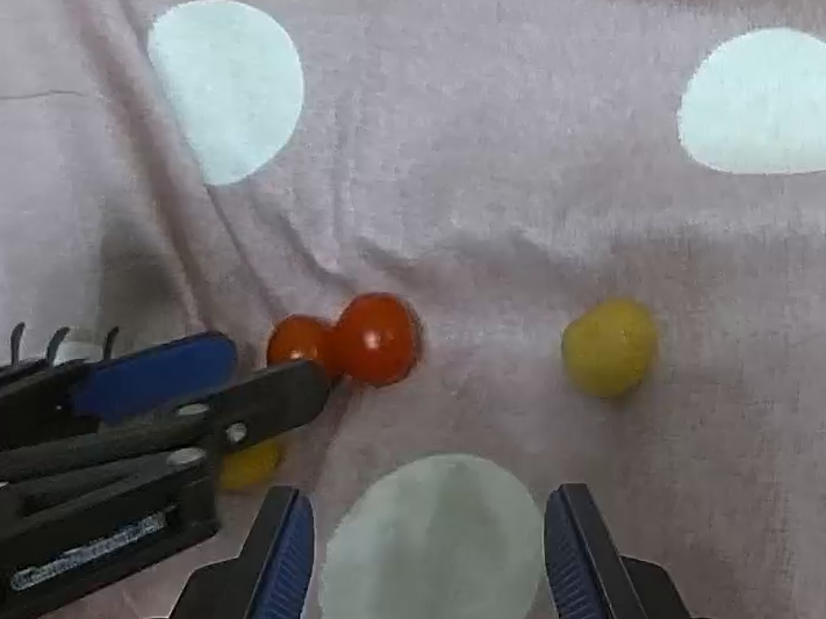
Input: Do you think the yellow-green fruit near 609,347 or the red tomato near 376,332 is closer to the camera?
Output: The yellow-green fruit is nearer.
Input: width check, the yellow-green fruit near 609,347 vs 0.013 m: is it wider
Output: Yes.
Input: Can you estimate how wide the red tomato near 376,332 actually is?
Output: 0.028 m
